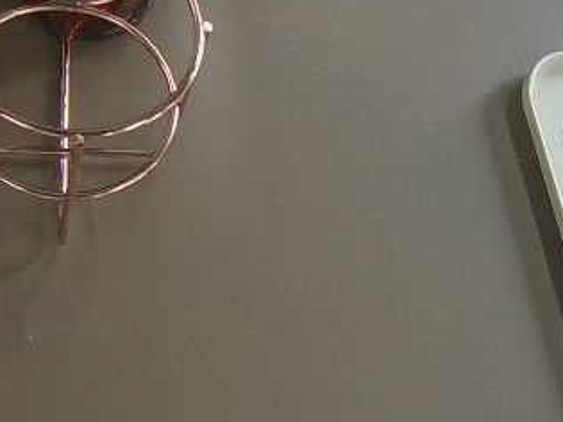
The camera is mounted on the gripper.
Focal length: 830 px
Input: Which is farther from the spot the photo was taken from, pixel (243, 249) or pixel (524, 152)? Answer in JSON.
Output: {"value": "pixel (524, 152)"}
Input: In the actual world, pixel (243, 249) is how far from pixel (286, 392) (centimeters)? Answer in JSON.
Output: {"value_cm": 6.9}
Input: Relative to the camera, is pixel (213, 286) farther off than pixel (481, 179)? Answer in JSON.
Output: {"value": false}
